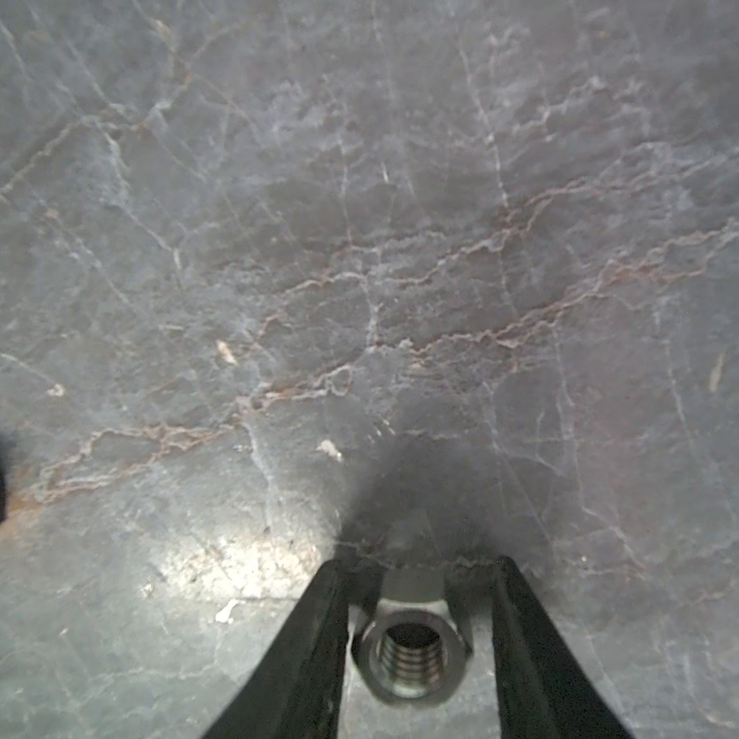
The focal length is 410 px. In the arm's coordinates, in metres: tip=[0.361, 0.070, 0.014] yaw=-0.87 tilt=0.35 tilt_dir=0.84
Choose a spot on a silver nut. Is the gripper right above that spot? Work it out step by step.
Silver nut: at (410, 648)
Going straight down, the gripper lands at: (413, 590)
Error right in the picture ≈ 0.000 m
Error up in the picture ≈ -0.013 m
Picture right, in the arm's axes = (cos(yaw), sin(yaw)) = (cos(-0.87), sin(-0.87)) = (0.645, -0.764)
Picture up, in the arm's axes = (-sin(yaw), cos(yaw)) = (0.764, 0.645)
Move = error right · picture right + error up · picture up = 0.000 · (0.645, -0.764) + (-0.013) · (0.764, 0.645) = (-0.010, -0.008) m
New position = tip + move = (0.361, 0.070) + (-0.010, -0.008) = (0.351, 0.062) m
Distance to move = √((-0.010)² + (-0.008)²) = 0.013 m
Lined up (within 0.02 m)? 0.013 < 0.02, so yes
